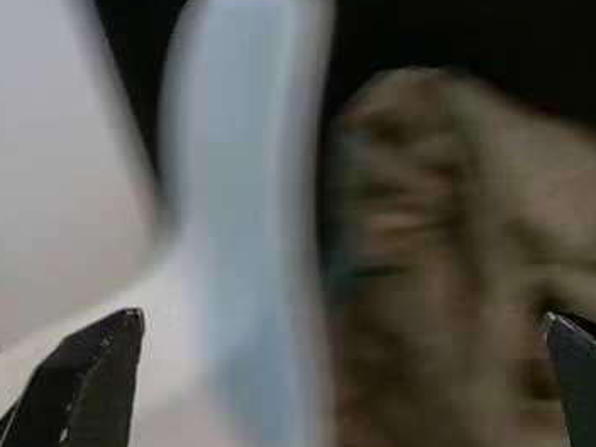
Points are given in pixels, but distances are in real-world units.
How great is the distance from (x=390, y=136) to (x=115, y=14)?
14.61 inches

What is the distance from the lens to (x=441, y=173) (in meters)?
0.82

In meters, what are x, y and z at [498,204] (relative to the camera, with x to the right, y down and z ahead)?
(0.225, -0.022, 0.786)

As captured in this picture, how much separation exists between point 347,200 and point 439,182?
10.9 cm

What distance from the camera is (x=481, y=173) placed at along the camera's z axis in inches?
31.63

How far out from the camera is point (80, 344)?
99 mm

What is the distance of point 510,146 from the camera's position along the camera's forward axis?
0.82 meters

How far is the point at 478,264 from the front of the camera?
77.1 centimetres

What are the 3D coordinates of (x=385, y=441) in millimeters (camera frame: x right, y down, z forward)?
(105, 264, 835)

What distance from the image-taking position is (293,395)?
56.0 cm

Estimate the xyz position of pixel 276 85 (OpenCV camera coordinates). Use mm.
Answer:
(-18, -115, 582)

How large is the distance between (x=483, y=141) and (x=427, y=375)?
0.28m

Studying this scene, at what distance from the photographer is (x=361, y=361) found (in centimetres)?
83.0

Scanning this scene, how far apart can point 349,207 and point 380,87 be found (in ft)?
0.52

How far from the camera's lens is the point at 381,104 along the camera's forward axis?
85.2 cm

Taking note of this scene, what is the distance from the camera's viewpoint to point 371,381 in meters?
0.83
